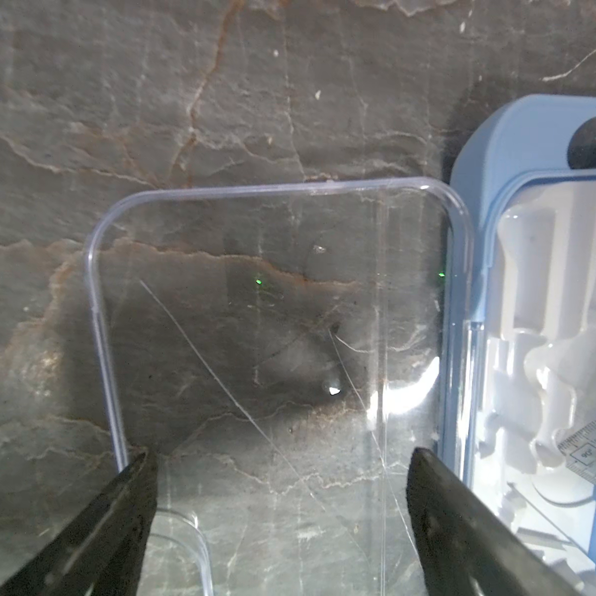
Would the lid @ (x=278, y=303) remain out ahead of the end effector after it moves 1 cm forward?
Yes.
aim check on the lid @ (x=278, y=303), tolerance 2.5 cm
No.
